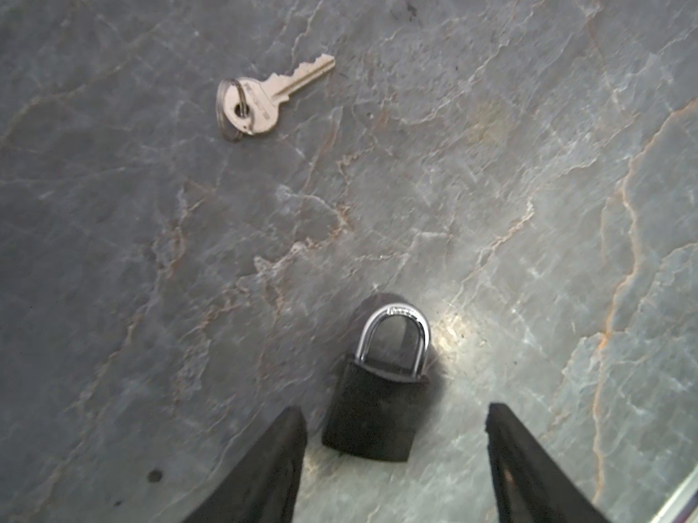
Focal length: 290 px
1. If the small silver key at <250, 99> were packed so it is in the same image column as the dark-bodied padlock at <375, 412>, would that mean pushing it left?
no
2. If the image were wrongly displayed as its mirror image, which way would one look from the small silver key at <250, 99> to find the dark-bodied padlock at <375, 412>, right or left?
left
